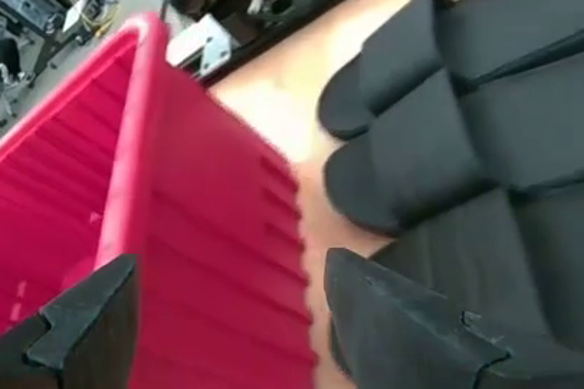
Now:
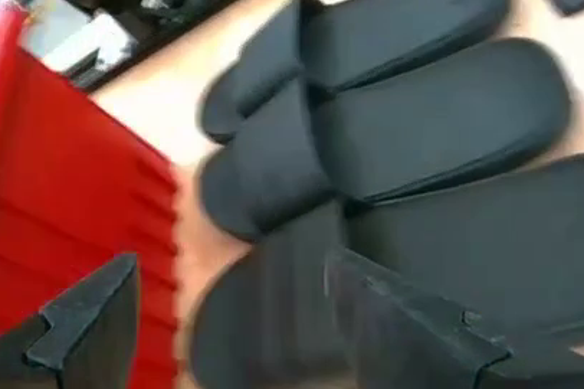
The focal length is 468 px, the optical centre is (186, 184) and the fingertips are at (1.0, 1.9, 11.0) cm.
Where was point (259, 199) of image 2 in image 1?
[399, 192]
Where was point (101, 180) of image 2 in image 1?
[236, 177]
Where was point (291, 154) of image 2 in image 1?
[440, 145]
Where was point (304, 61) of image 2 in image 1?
[441, 53]
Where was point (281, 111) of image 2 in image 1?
[426, 102]
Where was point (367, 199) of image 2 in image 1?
[530, 188]
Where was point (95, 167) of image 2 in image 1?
[230, 165]
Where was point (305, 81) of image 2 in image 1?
[448, 72]
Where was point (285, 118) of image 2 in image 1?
[432, 109]
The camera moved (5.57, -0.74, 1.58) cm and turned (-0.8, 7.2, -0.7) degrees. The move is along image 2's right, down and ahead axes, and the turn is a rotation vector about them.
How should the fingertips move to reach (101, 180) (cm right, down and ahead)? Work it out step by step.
Match in image 1: (236, 177)
Lens distortion: small
Corrected for the turn = (236, 177) rotated by (0.8, -7.2, 0.7) degrees = (177, 171)
Disparity in x = 177 - 101 = 76 px
Pixels from centre = 177 - 186 = -9 px
Depth = (focal length × move right - pixels from centre × move ahead) / disparity = (468 × 5.57 - (-9) × 1.58) / 76 = (2606.76 - (-14.22)) / 76 = 2620.98 / 76 = 34.5 cm
Right of the camera = (x - centre x) × depth / focal length = (101 - 186) × 34.5 / 468 = -6.3 cm
Down from the camera = (y - centre y) × depth / focal length = (180 - 184) × 34.5 / 468 = -0.3 cm
From the fingertips = (right, down, depth) - fingertips = (-6.3, -0.3, 34.5) - (1.0, 1.9, 11.0) = (-7.3, -2.2, 23.5) cm
Between the fingers? no
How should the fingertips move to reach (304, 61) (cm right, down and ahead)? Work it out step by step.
Match in image 1: (441, 53)
Lens distortion: small
Corrected for the turn = (441, 53) rotated by (0.8, -7.2, 0.7) degrees = (372, 56)
Disparity in x = 372 - 304 = 68 px
Pixels from centre = 372 - 186 = 186 px
Depth = (focal length × move right - pixels from centre × move ahead) / disparity = (468 × 5.57 - 186 × 1.58) / 68 = (2606.76 - 293.88) / 68 = 2312.88 / 68 = 34.0 cm
Right of the camera = (x - centre x) × depth / focal length = (304 - 186) × 34.0 / 468 = 8.6 cm
Down from the camera = (y - centre y) × depth / focal length = (61 - 184) × 34.0 / 468 = -8.9 cm
From the fingertips = (right, down, depth) - fingertips = (8.6, -8.9, 34.0) - (1.0, 1.9, 11.0) = (7.6, -10.8, 23.0) cm
Between the fingers? no
